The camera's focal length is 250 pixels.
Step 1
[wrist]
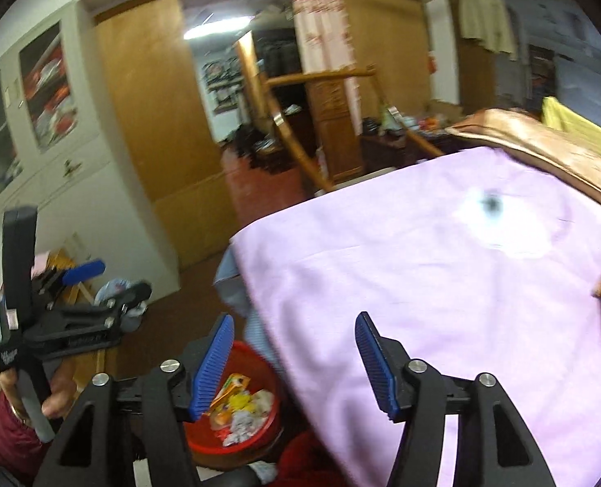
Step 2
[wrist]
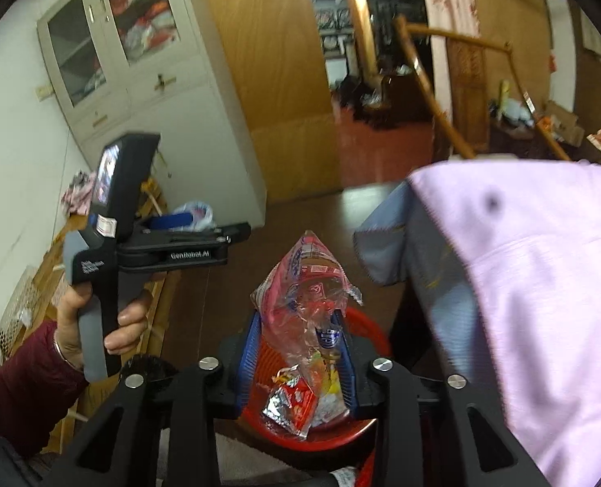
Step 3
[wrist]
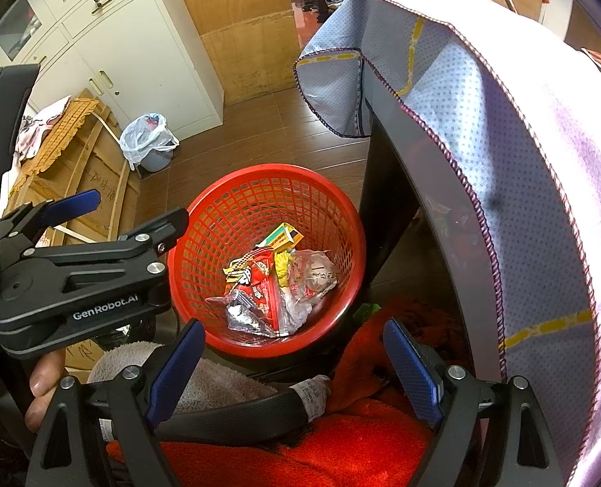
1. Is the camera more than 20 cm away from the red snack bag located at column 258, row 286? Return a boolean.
True
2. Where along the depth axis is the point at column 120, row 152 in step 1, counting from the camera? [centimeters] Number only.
101.7
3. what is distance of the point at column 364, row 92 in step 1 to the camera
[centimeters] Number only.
171.2
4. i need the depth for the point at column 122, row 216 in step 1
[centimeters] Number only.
101.1
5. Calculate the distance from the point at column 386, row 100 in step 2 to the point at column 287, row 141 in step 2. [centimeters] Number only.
208.5
